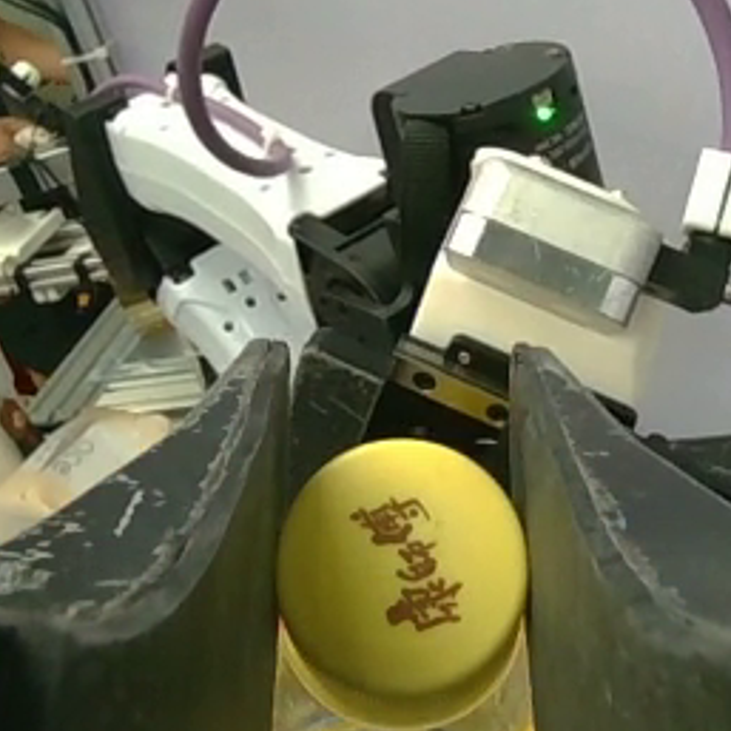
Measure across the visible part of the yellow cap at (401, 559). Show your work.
Actual size: about 3.0 cm
Edge pixels: (401, 442), (401, 726)
Size in the image = 726 - 442 = 284 px
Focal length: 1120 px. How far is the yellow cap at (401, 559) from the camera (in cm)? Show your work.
Distance = focal length * actual size / size in the image = 1120 * 3.0 / 284 = 11.8 cm
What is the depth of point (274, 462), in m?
0.115
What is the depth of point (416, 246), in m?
0.356
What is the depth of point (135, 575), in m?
0.075
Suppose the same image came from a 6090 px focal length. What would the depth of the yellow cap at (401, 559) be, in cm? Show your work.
Distance = focal length * actual size / size in the image = 6090 * 3.0 / 284 = 64.3 cm
